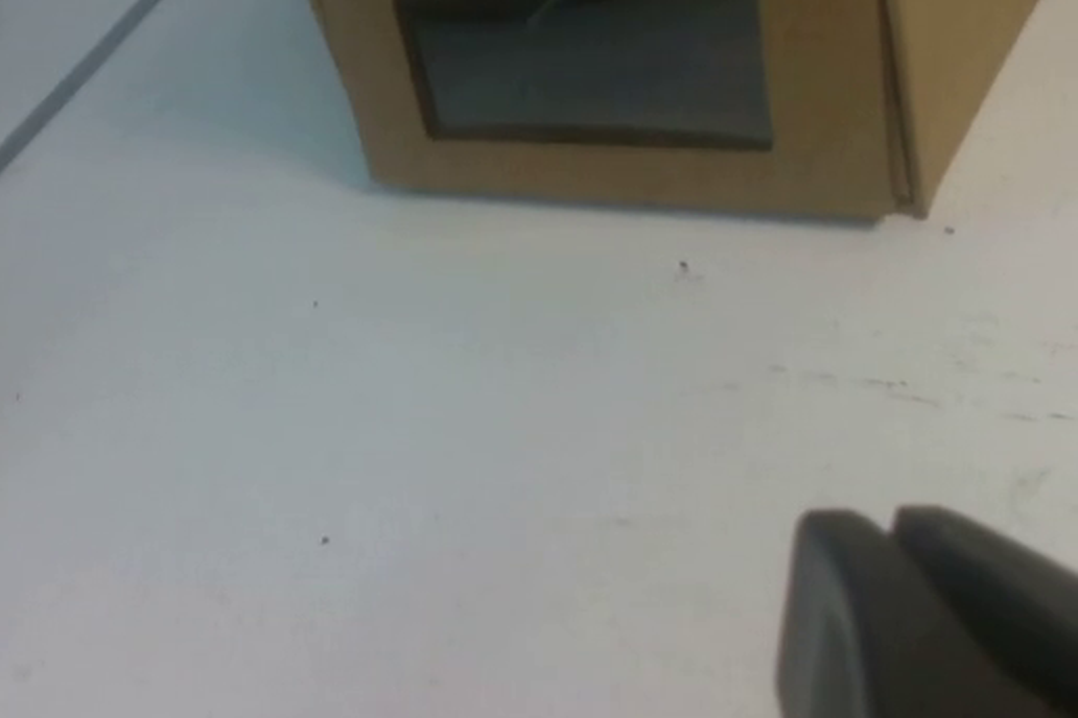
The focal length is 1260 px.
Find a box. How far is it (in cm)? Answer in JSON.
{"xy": [788, 49], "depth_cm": 48.2}
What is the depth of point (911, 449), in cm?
43.2
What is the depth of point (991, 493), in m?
0.408
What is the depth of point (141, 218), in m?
0.780
